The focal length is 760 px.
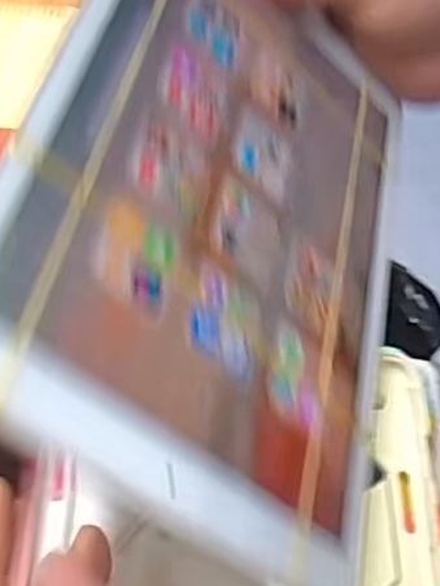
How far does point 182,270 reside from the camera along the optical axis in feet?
0.80

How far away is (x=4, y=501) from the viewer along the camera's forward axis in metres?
0.20

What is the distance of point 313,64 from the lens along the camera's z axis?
1.087 ft

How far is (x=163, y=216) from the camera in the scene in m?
0.24

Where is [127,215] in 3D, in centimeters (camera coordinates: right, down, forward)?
(-2.8, -2.4, 23.1)

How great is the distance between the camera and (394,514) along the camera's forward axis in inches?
14.52

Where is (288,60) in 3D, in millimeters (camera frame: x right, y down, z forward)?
(29, -98, 316)

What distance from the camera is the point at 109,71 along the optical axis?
0.796 ft

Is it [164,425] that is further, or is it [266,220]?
[266,220]

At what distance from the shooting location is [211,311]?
0.813ft

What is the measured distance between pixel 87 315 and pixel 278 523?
90 mm

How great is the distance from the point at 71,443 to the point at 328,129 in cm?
18.7

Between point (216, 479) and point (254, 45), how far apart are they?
170mm

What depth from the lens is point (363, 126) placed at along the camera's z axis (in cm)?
34.8

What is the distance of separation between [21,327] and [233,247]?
0.09 meters

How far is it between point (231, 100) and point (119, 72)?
53 mm

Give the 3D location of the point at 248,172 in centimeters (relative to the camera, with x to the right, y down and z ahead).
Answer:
(1.0, -4.4, 27.8)

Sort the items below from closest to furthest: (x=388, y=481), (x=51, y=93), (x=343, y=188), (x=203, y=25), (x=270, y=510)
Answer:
1. (x=51, y=93)
2. (x=270, y=510)
3. (x=203, y=25)
4. (x=343, y=188)
5. (x=388, y=481)

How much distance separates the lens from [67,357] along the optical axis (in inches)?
7.88

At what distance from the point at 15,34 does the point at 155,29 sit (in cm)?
13.4

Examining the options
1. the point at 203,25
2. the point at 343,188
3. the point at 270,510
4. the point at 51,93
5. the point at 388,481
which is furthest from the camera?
the point at 388,481

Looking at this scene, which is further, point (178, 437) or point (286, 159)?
point (286, 159)
